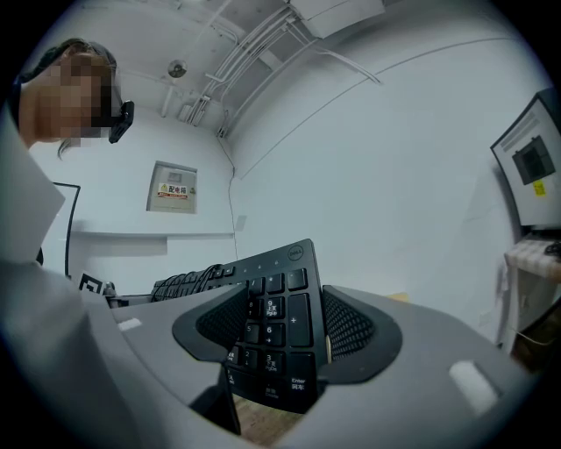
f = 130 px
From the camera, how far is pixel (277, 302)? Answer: 8.9 cm.
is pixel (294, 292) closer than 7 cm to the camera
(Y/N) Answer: N.
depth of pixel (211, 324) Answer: 5.4 cm.
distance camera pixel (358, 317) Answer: 5.0 cm.
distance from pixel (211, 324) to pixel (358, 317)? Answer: 7.4 cm.
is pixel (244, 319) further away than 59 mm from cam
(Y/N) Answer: Y.
